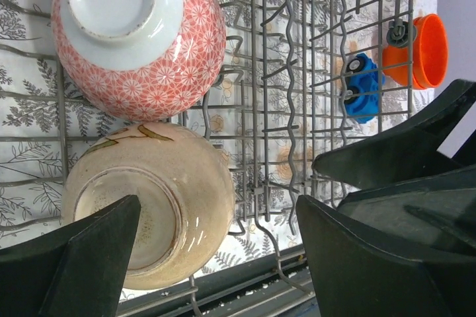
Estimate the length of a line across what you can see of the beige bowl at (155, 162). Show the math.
Real size ≈ 9.8 cm
Opposite edges: (98, 141), (208, 259)
Size in pixels = √((208 - 98)² + (259 - 141)²) = 161 px
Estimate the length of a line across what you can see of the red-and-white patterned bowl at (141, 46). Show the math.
Real size ≈ 9.9 cm
Opposite edges: (61, 60), (222, 60)
Size in pixels = 222 - 61 = 161 px
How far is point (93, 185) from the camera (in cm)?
14.6
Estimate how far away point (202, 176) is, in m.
0.172
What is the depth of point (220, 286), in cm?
30.4
